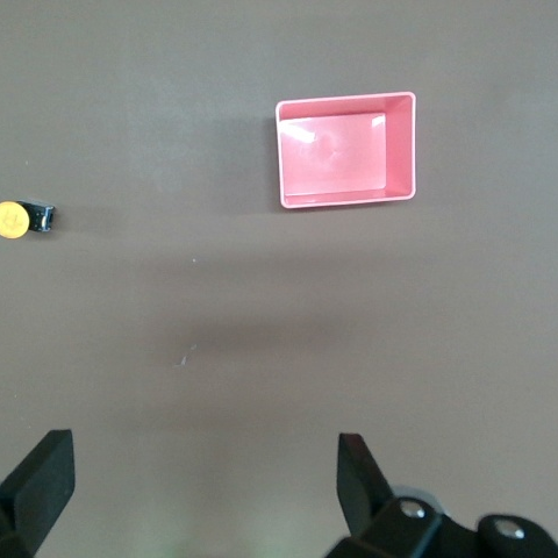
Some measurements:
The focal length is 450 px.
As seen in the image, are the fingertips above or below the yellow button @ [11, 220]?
below
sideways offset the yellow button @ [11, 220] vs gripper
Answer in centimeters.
22.8 centimeters left
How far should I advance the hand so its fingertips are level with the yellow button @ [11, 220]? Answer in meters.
0.323 meters
